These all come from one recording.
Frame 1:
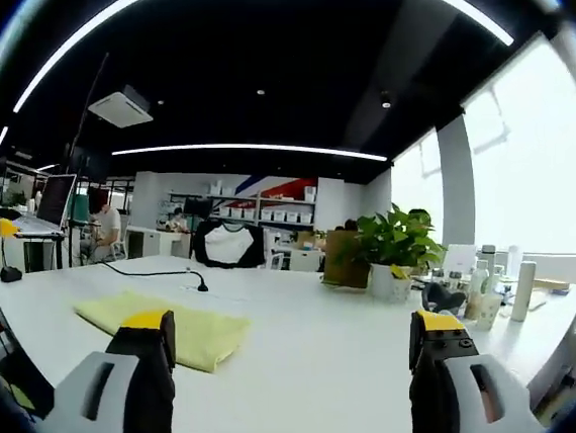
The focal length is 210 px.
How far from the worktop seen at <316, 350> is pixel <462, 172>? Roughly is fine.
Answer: It comes to 2.7 m.
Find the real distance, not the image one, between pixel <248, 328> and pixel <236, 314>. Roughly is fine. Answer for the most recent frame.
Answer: Just about 0.1 m.
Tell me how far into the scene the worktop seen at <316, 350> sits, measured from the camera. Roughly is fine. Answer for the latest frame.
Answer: I'd say 0.3 m.
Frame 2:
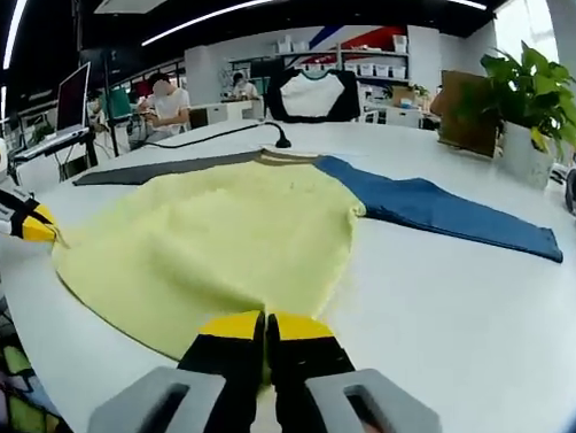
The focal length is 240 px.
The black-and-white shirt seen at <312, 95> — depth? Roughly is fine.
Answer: Approximately 1.1 m.
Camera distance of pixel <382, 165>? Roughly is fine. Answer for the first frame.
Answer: It's 4.5 m away.
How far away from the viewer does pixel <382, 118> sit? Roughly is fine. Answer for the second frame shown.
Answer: That's 2.5 m.
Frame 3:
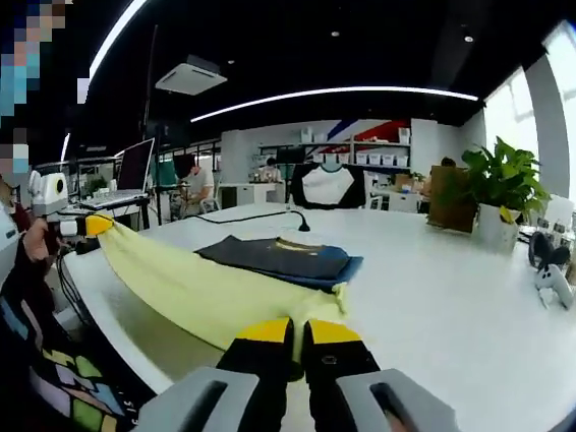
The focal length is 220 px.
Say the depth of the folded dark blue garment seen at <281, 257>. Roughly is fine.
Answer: Roughly 0.4 m from the viewpoint.
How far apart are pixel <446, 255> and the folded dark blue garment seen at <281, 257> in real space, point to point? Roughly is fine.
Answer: Estimated: 0.4 m.
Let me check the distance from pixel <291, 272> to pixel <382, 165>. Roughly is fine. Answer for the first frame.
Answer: That's roughly 4.2 m.
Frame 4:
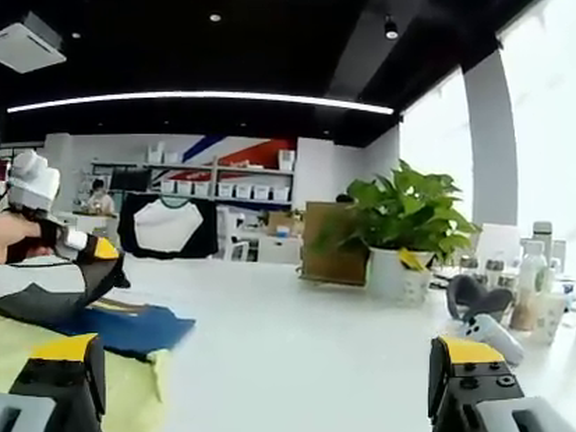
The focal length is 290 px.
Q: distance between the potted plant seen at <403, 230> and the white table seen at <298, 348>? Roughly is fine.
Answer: 0.4 m or so.
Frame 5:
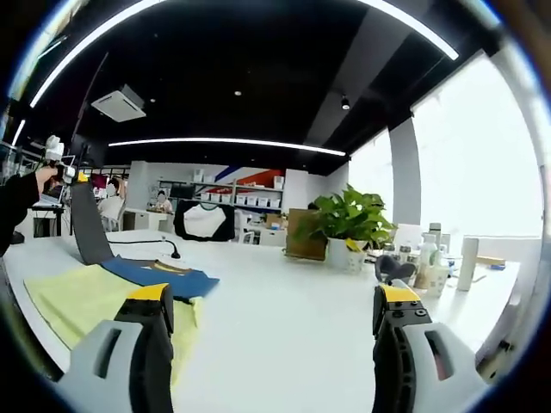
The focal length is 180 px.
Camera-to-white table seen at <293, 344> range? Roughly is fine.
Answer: I'd say 0.2 m.
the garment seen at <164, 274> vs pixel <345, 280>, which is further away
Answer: Pixel <345, 280> is deeper.
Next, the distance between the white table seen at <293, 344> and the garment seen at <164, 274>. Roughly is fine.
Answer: Estimated: 0.4 m.
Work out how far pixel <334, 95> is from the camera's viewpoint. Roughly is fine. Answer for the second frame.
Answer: Around 1.0 m.
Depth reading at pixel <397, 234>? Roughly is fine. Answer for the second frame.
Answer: 0.2 m.
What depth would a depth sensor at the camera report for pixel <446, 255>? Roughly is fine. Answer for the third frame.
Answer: Maybe 0.4 m.
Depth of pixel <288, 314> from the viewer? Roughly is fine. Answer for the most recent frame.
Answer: Its depth is about 0.3 m.
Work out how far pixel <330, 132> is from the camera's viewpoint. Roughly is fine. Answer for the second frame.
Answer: Close to 0.7 m.
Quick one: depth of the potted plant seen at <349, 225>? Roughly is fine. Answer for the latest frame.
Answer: It's 0.7 m away.
